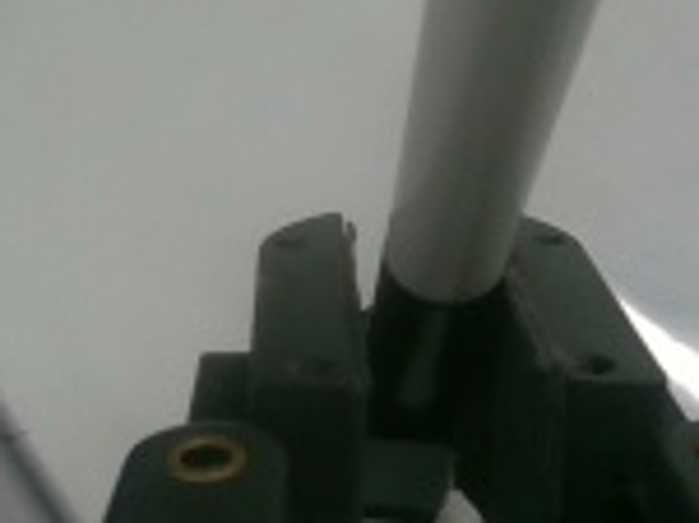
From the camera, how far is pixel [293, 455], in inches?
Pixel [293, 455] sits about 3.0 inches away.
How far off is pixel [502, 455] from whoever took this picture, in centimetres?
About 8.7 centimetres.
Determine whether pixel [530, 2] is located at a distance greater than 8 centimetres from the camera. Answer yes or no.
no
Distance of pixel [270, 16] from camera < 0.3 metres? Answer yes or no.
yes
